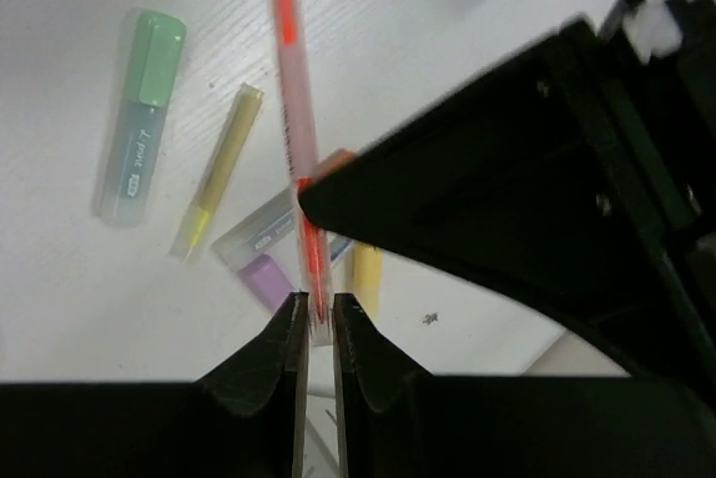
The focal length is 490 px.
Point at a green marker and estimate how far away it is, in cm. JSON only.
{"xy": [159, 39], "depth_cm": 24.6}
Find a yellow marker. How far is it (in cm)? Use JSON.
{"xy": [247, 104], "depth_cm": 29.3}
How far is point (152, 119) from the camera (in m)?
0.262
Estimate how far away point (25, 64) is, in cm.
23.2
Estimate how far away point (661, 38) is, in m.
0.088
